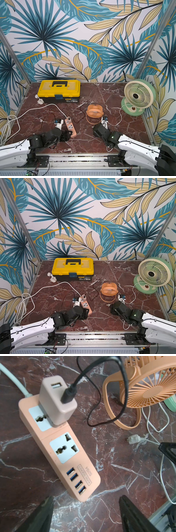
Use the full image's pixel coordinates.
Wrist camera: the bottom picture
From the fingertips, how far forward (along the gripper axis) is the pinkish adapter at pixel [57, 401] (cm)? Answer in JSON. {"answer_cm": 5.0}
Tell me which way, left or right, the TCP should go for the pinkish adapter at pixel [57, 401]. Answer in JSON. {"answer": "left"}
